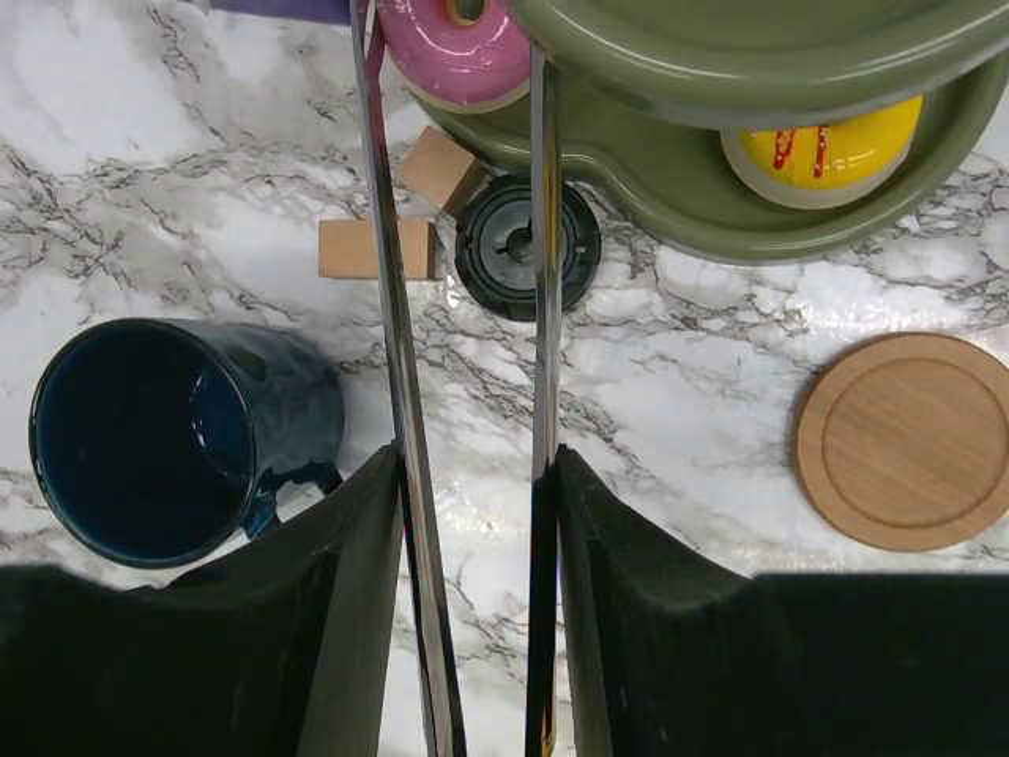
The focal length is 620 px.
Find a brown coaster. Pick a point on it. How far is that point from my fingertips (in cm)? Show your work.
Where the fingertips would meet: pixel (482, 464), depth ≈ 14.9 cm
Brown coaster: pixel (902, 429), depth ≈ 24.7 cm
Forward = object depth - fingertip depth = 24.7 - 14.9 = 9.8 cm
Right of the fingertips ≈ 16.5 cm
Down from the fingertips ≈ -0.1 cm
Distance = √(forward² + right² + down²) = √(9.8² + 16.5² + (-0.1)²) = 19.2 cm
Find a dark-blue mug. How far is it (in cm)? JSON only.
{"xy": [169, 426], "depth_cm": 27.5}
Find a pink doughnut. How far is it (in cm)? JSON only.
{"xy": [461, 67], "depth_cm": 20.6}
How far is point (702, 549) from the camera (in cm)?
27.1
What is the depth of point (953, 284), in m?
0.245
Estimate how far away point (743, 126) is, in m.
0.126
